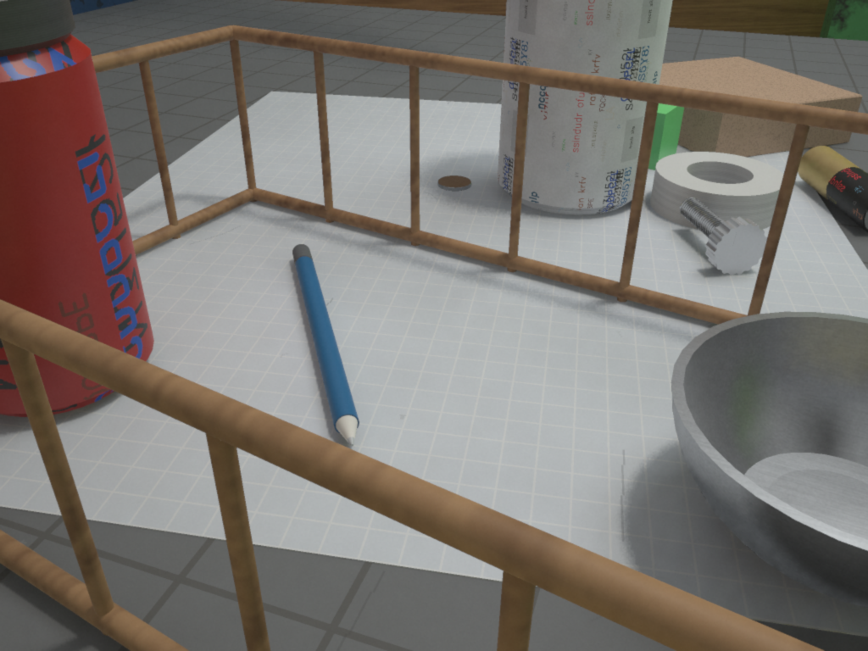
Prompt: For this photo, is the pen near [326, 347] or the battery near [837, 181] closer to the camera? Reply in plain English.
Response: I'd say the pen.

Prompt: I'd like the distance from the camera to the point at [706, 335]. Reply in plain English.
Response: Approximately 216 millimetres.

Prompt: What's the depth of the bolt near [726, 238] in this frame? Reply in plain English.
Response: That's 319 millimetres.

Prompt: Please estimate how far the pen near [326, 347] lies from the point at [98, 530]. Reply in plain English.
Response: I get 93 millimetres.

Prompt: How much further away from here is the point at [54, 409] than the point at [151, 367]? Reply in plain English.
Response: Close to 121 millimetres.

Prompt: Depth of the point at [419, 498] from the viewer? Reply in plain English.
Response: Depth: 95 millimetres.

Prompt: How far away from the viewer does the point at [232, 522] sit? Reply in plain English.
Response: The camera is 122 millimetres from the point at [232, 522].

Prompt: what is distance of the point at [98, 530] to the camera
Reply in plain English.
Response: It's 204 millimetres away.

